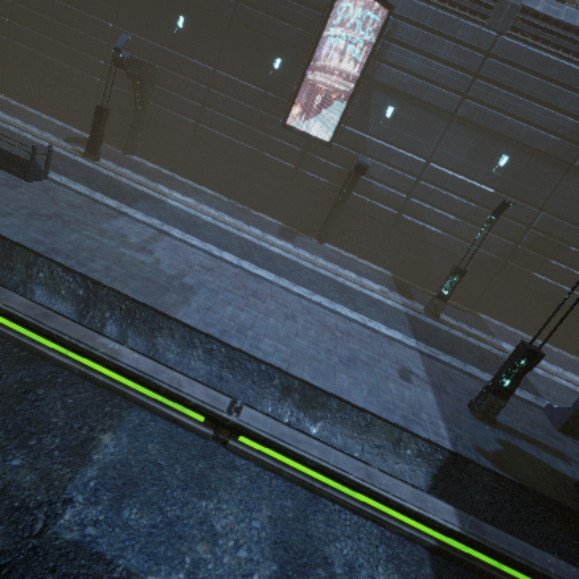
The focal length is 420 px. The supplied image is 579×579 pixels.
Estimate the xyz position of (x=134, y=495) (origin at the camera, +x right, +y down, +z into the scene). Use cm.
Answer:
(-264, 346, 693)

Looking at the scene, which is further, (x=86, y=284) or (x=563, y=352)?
(x=563, y=352)

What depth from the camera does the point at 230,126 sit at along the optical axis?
22530 millimetres

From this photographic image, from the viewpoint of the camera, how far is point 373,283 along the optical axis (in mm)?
20720

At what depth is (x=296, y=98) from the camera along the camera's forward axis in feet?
70.1

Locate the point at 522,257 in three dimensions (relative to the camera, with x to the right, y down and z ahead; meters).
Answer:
(11.85, -1.70, 23.15)

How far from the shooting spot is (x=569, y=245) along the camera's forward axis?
22.9 meters

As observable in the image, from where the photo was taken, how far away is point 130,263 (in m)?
11.7

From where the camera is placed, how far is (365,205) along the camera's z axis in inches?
911

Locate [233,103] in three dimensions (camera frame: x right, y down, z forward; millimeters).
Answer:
(-3062, -9864, 22135)

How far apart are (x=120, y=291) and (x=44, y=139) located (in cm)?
1356

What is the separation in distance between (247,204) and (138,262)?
12.8 meters

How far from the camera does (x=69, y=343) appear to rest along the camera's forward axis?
27.7 feet

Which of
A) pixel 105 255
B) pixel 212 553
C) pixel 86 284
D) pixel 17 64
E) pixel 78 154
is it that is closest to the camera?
pixel 212 553

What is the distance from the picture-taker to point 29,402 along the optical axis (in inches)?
296

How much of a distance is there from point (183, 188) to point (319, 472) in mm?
16845

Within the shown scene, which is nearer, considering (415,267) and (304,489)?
(304,489)

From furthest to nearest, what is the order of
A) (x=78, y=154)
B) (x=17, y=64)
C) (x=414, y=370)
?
(x=17, y=64)
(x=78, y=154)
(x=414, y=370)

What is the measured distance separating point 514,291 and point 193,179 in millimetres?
18648

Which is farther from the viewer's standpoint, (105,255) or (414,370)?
(414,370)

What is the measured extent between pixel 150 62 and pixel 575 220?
74.5ft

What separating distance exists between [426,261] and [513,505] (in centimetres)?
1516

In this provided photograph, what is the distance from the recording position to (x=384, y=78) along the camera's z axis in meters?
21.1
